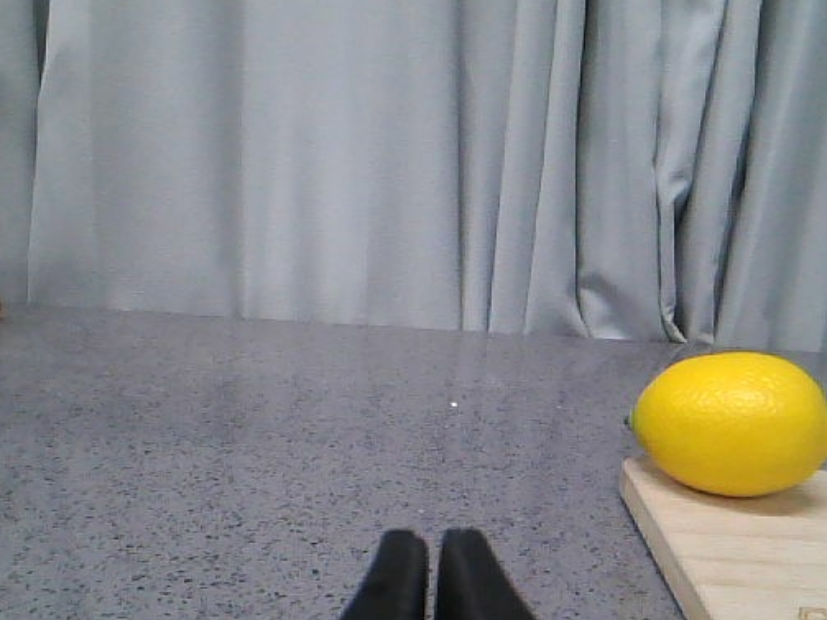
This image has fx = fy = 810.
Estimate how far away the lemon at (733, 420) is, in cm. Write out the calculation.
Actual span ≈ 7.2 cm
Opposite edges: (677, 364), (796, 483)
Span in pixels = sqrt((796 - 677)^2 + (483 - 364)^2) = 168 px
Depth = focal length * actual span / span in pixels = 810 * 7.2 / 168 = 34.7 cm
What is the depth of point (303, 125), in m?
0.69
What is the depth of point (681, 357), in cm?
68.4
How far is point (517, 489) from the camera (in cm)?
41.0
